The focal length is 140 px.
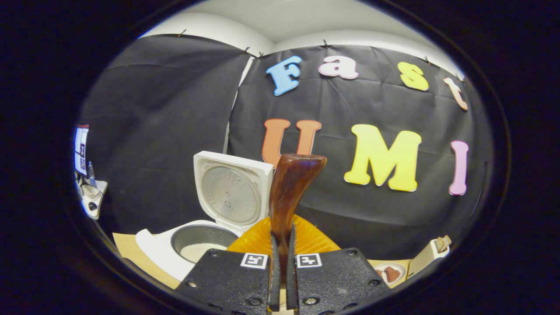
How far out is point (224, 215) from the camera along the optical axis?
37.7 cm

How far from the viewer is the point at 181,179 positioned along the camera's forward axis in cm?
75.1

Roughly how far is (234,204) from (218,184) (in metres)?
0.077

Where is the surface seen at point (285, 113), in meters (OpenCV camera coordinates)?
(0.026, -0.299, 0.758)

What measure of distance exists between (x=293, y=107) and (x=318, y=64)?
406 millimetres

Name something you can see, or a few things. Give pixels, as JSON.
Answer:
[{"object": "cooker", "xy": [174, 249]}]

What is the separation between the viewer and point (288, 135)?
0.735 metres

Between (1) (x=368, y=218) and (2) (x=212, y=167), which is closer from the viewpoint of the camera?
(2) (x=212, y=167)

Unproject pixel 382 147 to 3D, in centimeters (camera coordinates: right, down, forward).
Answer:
(45.4, -6.5, 50.8)

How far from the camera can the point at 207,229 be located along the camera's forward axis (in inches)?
14.08

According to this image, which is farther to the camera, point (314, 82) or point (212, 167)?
point (314, 82)

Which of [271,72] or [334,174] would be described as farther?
[271,72]

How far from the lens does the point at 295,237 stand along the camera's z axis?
9.3 cm

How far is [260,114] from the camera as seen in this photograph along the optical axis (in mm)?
834

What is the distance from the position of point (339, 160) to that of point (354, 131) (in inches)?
6.97

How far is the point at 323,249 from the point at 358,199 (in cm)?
56.1

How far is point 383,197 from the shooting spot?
471 millimetres

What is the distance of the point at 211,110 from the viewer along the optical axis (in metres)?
0.832
